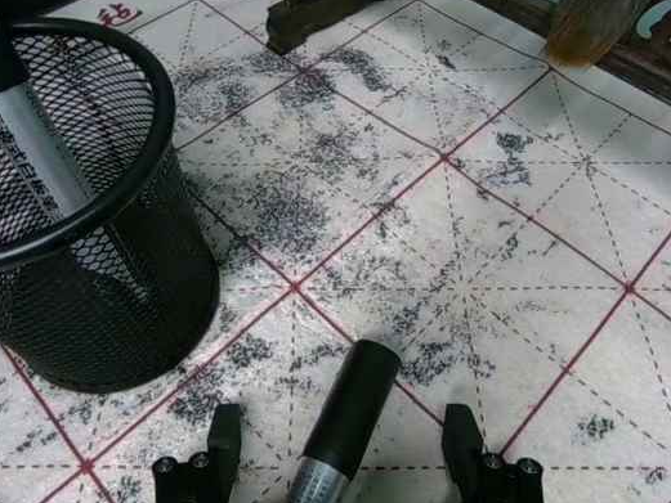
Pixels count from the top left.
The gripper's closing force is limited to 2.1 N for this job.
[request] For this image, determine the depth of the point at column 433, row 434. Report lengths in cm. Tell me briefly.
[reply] Its depth is about 18.1 centimeters.
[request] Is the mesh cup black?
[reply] Yes, it's black.
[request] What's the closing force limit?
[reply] The closing force limit is 2.1 N.
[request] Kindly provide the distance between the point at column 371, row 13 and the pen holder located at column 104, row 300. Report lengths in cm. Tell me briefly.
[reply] Close to 25.3 centimeters.
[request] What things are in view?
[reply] Mesh cup, markers, gripper fingers, grid-printed surface, brown bristles, dark brown object
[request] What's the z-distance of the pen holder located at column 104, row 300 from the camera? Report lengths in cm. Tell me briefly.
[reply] Roughly 14.0 centimeters.
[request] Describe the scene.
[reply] A black mesh cup with a marker in it stands on a pale surface printed with red grid lines and dashed lines. Another marker with a black cap lies between two dark gripper fingers at the bottom. The surface is covered in dark smudges and specks, and some brown objects sit along the top edge.
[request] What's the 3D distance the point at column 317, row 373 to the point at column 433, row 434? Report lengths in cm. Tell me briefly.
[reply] That's roughly 4.7 centimeters.
